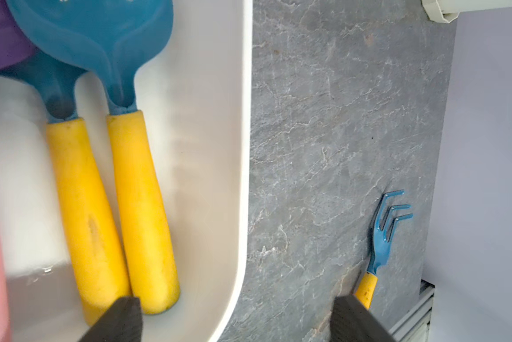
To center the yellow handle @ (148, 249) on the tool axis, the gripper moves 0.04 m to the left and 0.03 m down.
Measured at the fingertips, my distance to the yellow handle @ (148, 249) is 0.07 m.
